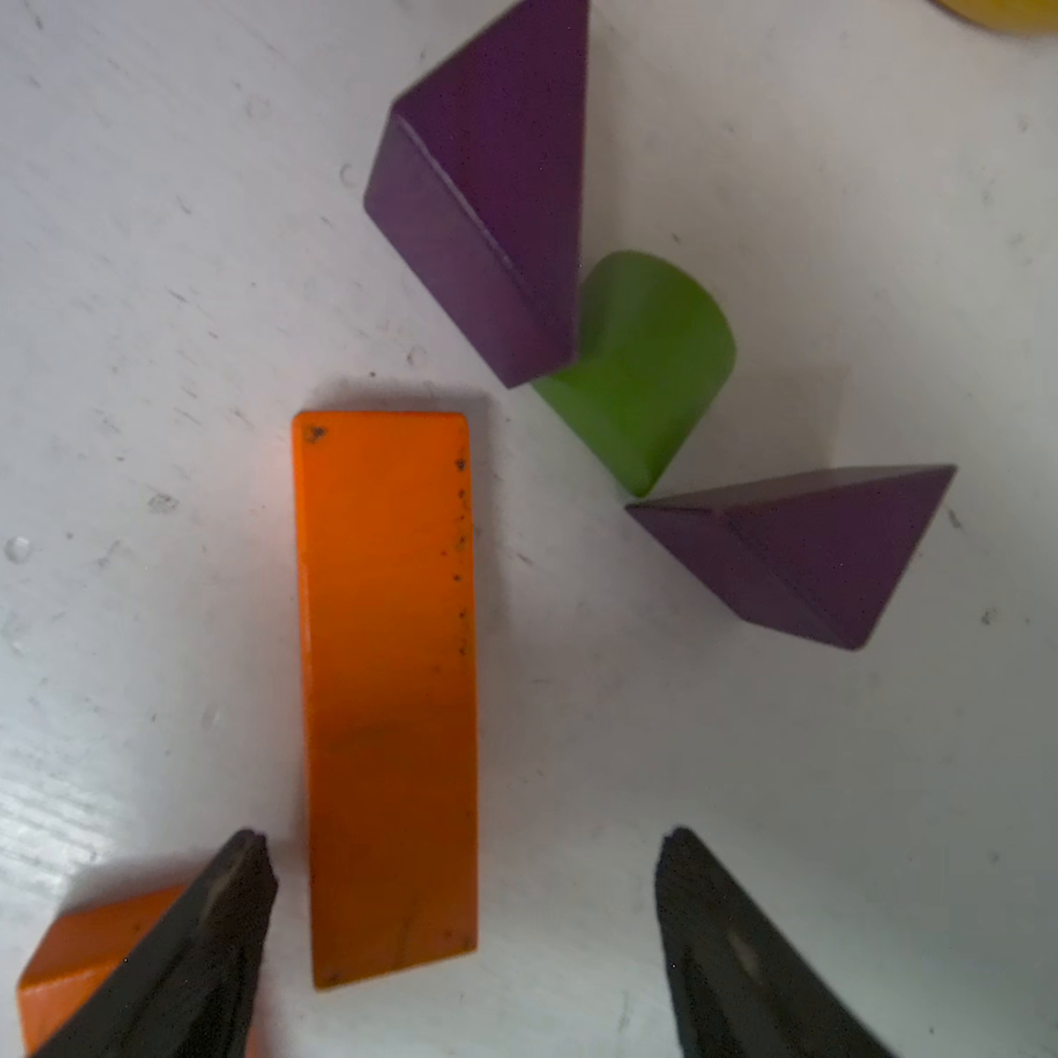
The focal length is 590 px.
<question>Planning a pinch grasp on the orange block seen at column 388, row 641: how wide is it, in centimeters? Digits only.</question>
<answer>2.9</answer>
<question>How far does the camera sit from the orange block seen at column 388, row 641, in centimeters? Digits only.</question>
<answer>9.8</answer>
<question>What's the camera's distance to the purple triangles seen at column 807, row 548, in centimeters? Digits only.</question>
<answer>10.6</answer>
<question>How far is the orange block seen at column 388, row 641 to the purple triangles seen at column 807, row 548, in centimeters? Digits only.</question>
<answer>7.5</answer>
